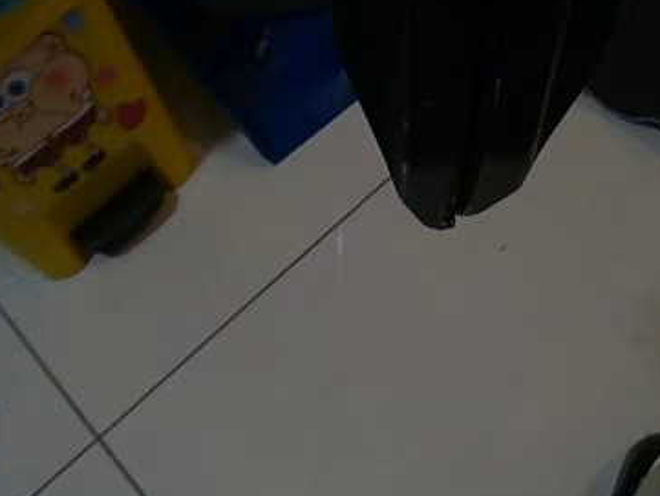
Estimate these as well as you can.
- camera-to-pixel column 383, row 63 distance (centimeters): 7.2
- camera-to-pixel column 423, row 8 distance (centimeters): 6.5
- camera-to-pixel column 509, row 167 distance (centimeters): 8.0
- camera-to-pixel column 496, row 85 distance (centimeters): 7.1
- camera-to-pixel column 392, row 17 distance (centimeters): 6.7
